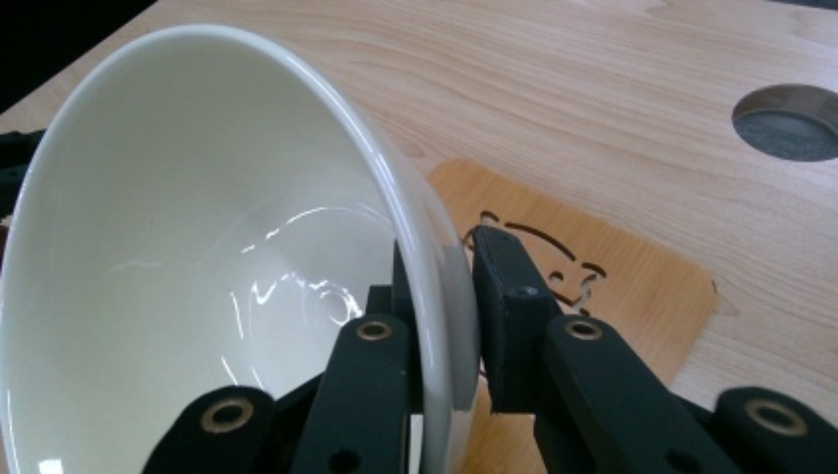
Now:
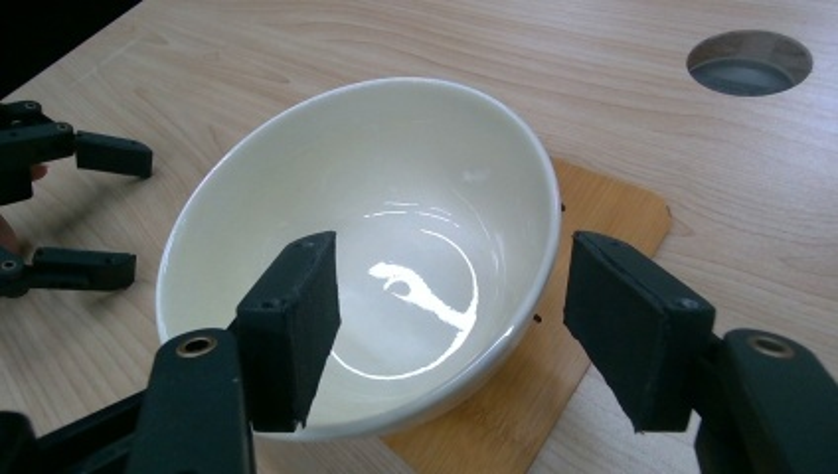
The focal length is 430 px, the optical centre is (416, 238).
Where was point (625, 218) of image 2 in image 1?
[668, 292]
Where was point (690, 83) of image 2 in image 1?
[737, 142]
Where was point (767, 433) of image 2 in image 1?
on the gripper
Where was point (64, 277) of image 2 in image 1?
moved
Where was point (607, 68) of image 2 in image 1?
[648, 117]
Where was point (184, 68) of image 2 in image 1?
hidden
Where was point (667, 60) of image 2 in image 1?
[712, 113]
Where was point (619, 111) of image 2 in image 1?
[661, 168]
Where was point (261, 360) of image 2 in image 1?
on the gripper
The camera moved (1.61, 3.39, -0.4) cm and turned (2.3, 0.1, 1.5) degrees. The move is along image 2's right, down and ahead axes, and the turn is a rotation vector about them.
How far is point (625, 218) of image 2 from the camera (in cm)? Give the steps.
Match in image 1: (668, 292)
Lens distortion: small
With the camera's turn undone = (668, 292) rotated by (-2.3, -0.1, -1.5) degrees = (670, 303)
Parallax in y = 303 - 218 = 85 px
Pixels from centre = 303 - 238 = 65 px
Depth = (focal length * move down - pixels from centre * move ahead) / parallax = (430 * 3.39 - 65 * (-0.4)) / 85 = (1457.7 - (-26)) / 85 = 1483.7 / 85 = 17.5 cm
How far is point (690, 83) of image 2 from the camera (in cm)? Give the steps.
Match in image 1: (737, 142)
Lens distortion: small
With the camera's turn undone = (737, 142) rotated by (-2.3, -0.1, -1.5) degrees = (731, 152)
Parallax in y = 152 - 83 = 69 px
Pixels from centre = 152 - 238 = -86 px
Depth = (focal length * move down - pixels from centre * move ahead) / parallax = (430 * 3.39 - (-86) * (-0.4)) / 69 = (1457.7 - 34.4) / 69 = 1423.3 / 69 = 20.6 cm
